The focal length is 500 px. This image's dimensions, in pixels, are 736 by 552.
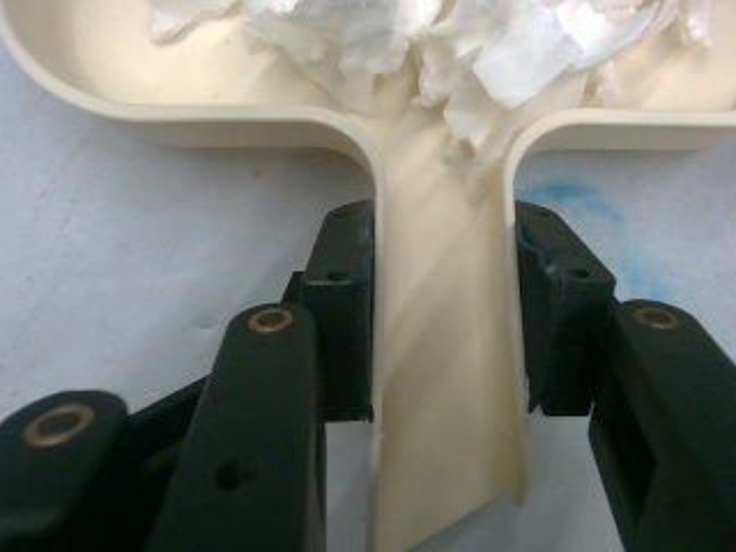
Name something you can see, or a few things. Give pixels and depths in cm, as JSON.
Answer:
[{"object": "dustpan handle", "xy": [447, 346], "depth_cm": 9.4}, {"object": "scraps", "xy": [465, 44], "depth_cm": 9.2}]

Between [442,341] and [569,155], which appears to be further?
[569,155]

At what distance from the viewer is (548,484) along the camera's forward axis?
109mm

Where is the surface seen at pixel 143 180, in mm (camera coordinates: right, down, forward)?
(-52, -22, 122)

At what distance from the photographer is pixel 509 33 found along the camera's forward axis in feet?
0.29

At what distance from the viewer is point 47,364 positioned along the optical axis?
119 millimetres

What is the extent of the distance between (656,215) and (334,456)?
3.69 inches

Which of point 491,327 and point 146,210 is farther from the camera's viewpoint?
point 146,210

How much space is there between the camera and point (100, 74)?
0.364 ft

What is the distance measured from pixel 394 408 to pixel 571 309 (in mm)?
38

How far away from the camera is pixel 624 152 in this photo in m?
0.12

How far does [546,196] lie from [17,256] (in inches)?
4.88

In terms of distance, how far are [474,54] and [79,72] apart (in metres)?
0.08

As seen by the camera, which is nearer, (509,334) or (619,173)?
(509,334)

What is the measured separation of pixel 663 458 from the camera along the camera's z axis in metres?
0.05

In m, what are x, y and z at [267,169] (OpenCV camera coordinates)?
(-0.023, -0.025, 0.120)

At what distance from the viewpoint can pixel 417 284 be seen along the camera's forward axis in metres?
0.10

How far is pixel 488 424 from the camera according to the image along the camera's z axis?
0.297ft
